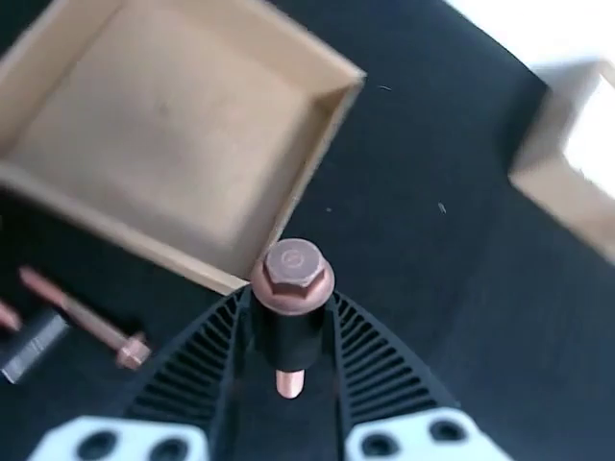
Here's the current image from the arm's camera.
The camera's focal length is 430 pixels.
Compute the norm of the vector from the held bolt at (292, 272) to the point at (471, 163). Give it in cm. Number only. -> 26.6
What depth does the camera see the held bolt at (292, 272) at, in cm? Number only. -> 11.5
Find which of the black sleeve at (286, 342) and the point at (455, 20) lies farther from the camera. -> point at (455, 20)
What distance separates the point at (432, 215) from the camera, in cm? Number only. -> 31.4
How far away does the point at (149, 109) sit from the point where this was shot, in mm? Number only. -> 266
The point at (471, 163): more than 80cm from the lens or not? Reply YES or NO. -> NO
